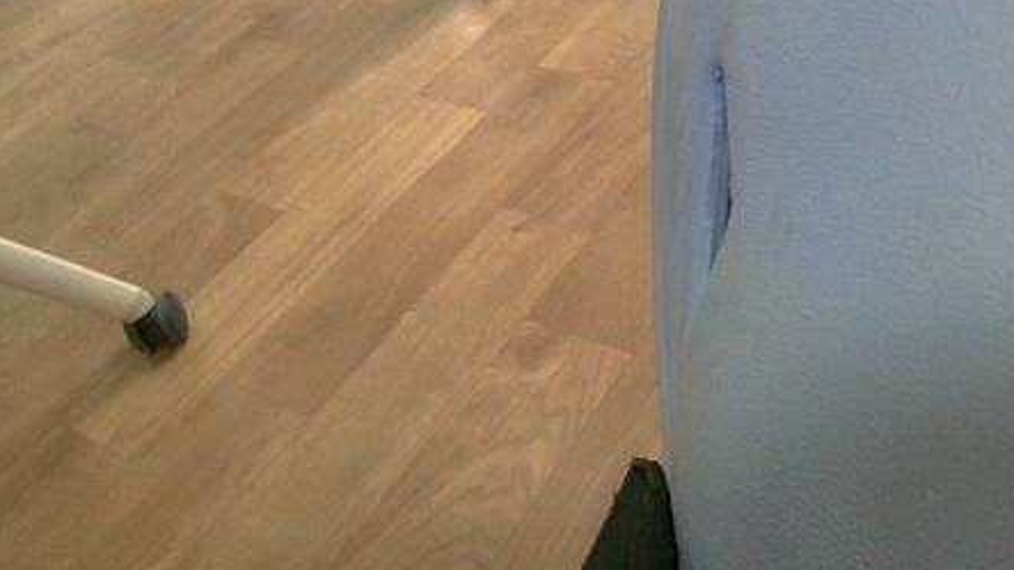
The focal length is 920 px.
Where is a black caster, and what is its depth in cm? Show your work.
Location: (159, 330)
Opposite edges: (129, 339), (184, 312)
Apparent span = √((184 - 129)² + (339 - 312)²) = 61 px
Physical span ≈ 5.6 cm
Depth = focal length × physical span / apparent span = 920 × 5.6 / 61 = 84.5 cm
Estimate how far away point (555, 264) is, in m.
0.87
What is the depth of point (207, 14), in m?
1.44
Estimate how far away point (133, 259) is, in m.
0.99
